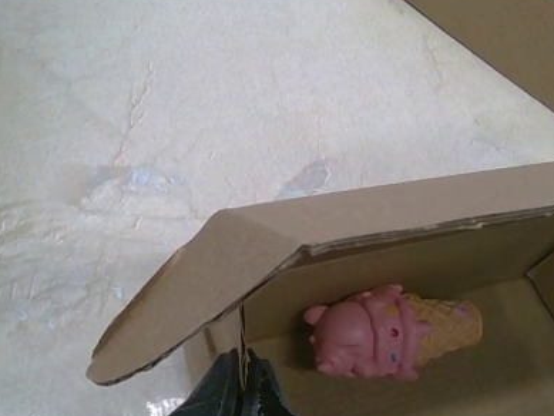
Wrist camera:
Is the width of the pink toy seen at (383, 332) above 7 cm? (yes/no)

no

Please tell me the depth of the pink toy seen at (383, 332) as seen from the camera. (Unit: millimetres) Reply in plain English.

The range from the camera to the pink toy seen at (383, 332) is 210 mm.

